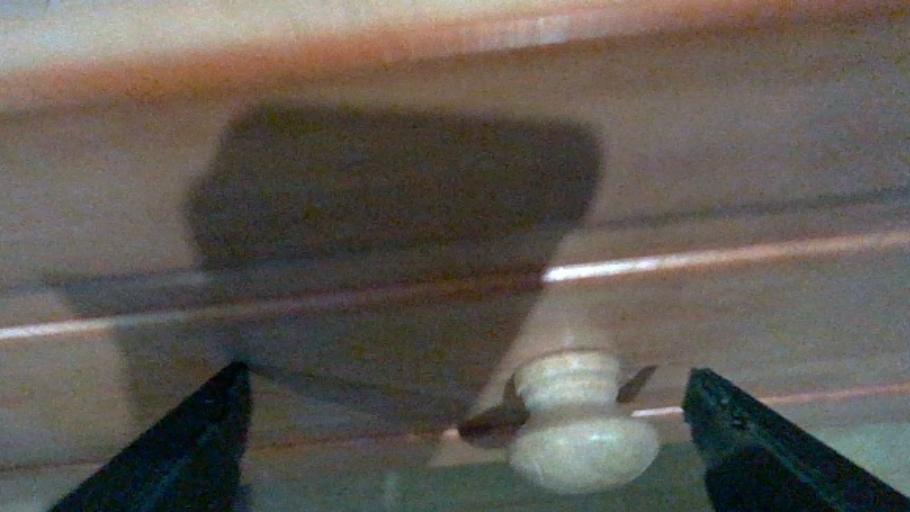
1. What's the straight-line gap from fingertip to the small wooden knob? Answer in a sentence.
Distance is 0.8 inches.
